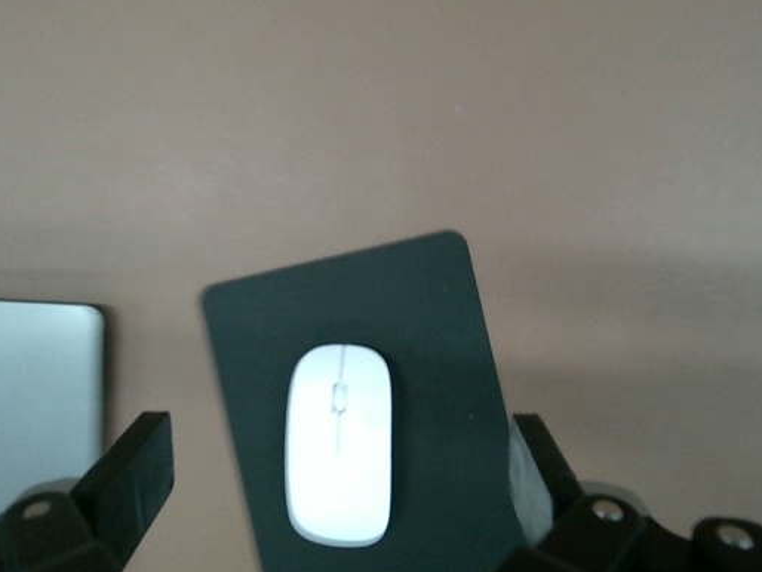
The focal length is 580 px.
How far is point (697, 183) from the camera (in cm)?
31.7
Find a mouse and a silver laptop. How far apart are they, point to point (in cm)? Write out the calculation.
Mouse: pixel (337, 449), depth: about 31.5 cm
Silver laptop: pixel (2, 399), depth: about 34.9 cm
Gap in the image plane: about 20.9 cm
Depth gap = 34.9 - 31.5 = 3.4 cm
Total distance = sqrt(gap in the image plane^2 + depth gap^2) = sqrt(20.9^2 + 3.4^2) = 21.2 cm
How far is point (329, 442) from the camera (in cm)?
31.5
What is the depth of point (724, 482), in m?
0.314
